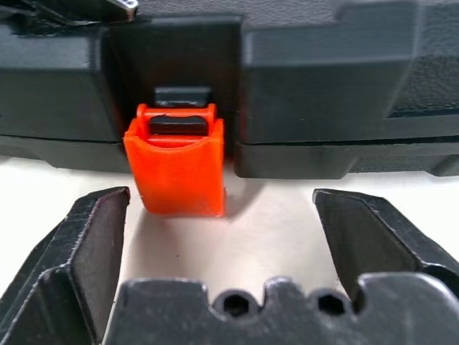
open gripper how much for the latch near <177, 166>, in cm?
~2.7 centimeters
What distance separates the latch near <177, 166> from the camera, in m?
~0.087 meters
